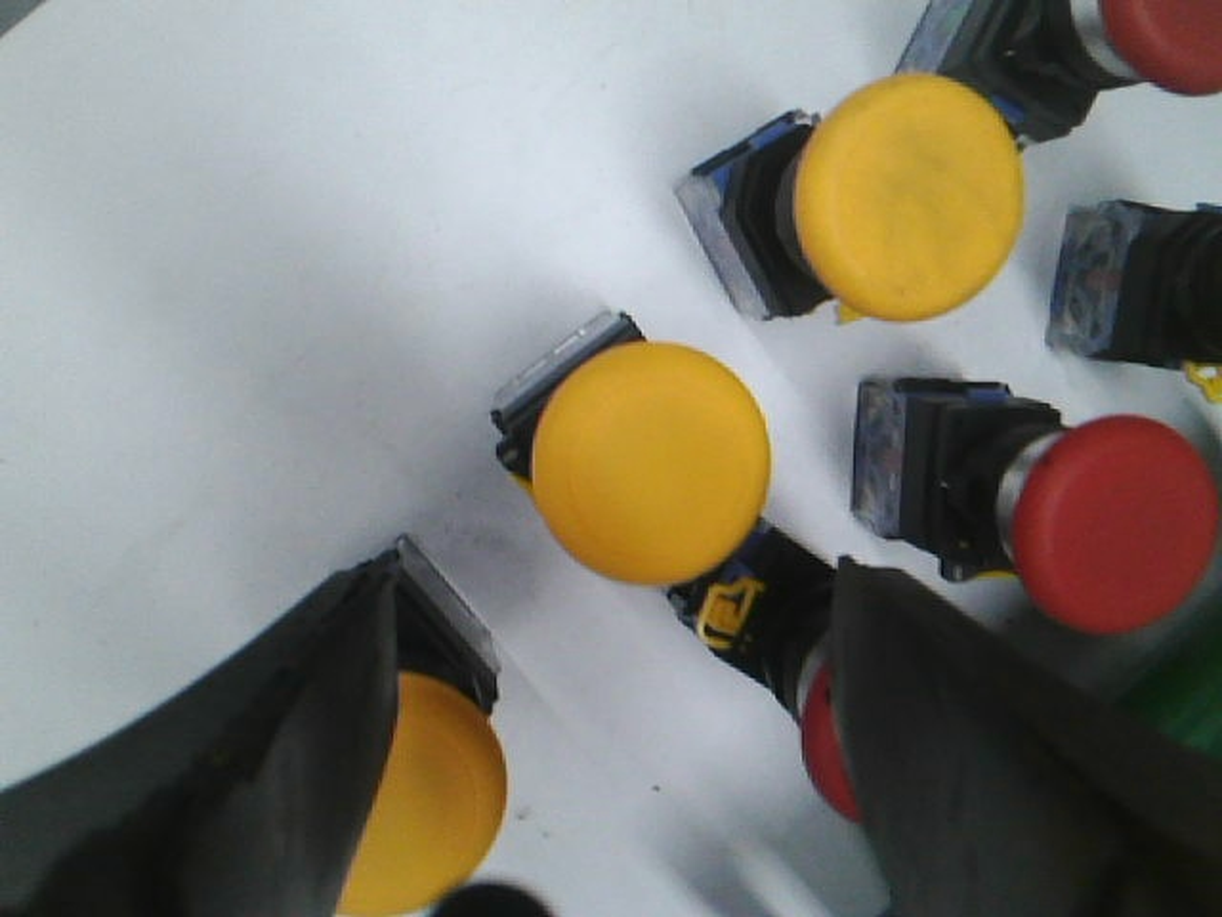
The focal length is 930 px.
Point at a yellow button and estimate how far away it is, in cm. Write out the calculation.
Location: (652, 463)
Endpoints: (651, 342), (651, 583)
Size in pixels = 583 − 342 = 241 px
Physical size ≈ 3.8 cm
Distance from the camera = focal length × physical size / size in pixels = 930 × 3.8 / 241 = 14.7 cm
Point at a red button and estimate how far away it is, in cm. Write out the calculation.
Location: (1114, 533)
Endpoints: (1115, 417), (1115, 631)
Size in pixels = 631 − 417 = 214 px
Physical size ≈ 3.8 cm
Distance from the camera = focal length × physical size / size in pixels = 930 × 3.8 / 214 = 16.5 cm
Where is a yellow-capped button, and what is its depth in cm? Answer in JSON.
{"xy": [440, 807], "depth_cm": 14.5}
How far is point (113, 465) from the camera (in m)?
0.202
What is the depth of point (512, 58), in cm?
20.6
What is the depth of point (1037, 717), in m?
0.079
